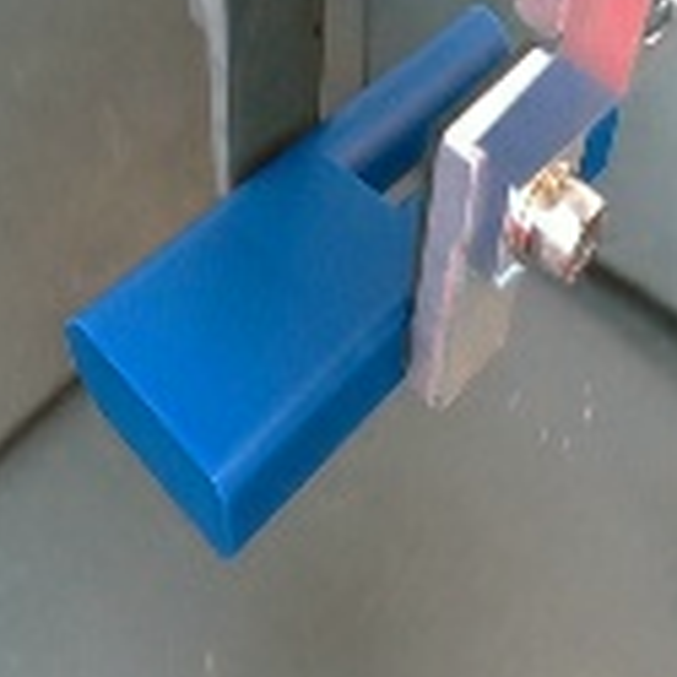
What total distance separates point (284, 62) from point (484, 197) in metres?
0.051

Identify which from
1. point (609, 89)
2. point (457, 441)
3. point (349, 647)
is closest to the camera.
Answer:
point (609, 89)

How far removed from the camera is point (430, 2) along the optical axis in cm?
34.4

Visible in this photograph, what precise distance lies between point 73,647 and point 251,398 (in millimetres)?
144

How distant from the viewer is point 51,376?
0.275 m

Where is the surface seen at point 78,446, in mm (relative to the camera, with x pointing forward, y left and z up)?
(274, 85, -27)

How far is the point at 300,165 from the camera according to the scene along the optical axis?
6.09 inches

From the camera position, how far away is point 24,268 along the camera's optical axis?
0.271 meters

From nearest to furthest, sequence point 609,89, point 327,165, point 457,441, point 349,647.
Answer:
point 609,89 < point 327,165 < point 349,647 < point 457,441

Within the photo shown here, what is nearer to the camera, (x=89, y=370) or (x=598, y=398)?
(x=89, y=370)

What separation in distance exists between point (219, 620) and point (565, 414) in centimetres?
12.6

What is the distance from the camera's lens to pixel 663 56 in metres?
0.303

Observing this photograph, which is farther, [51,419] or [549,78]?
[51,419]

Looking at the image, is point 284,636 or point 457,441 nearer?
point 284,636

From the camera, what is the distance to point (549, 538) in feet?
0.856

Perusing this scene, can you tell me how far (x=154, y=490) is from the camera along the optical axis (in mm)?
266

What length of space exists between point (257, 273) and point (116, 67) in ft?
0.578

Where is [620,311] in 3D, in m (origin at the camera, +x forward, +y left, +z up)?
(0.309, -0.100, 0.007)

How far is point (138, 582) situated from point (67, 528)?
0.028 meters

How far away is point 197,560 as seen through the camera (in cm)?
25.4

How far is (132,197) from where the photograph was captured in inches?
11.56

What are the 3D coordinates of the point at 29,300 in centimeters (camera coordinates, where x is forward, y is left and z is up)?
(27.2, 10.0, 0.9)

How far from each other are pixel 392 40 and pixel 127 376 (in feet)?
0.819
